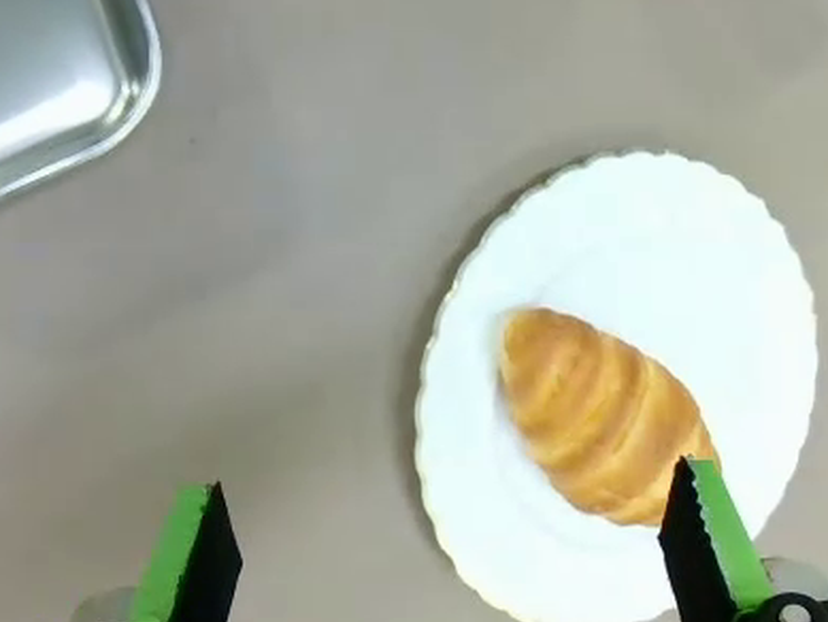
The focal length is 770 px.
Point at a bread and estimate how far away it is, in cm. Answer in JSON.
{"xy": [603, 410], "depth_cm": 29.8}
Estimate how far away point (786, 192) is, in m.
0.365
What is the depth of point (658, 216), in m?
0.327
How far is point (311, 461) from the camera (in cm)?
29.8
